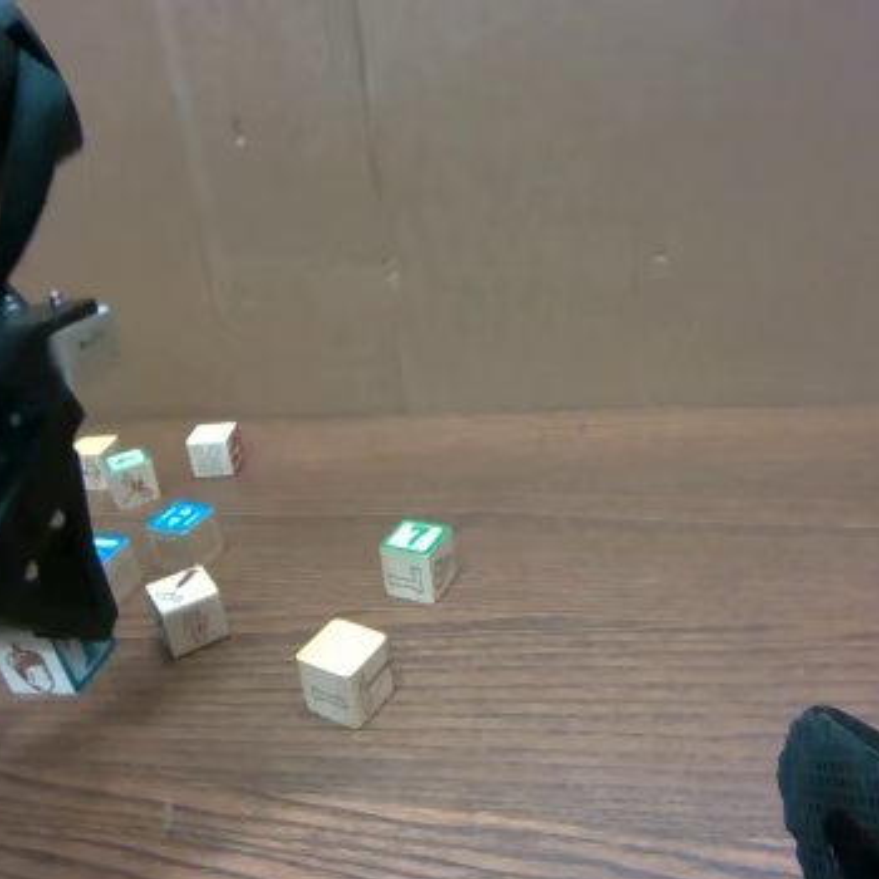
> Relative to my gripper, is the pale cube seen at x=342, y=661 on the left or the right?
Left.
> Distance the end effector must still advance to draw level with the pale cube seen at x=342, y=661, in mm?
About 205 mm.
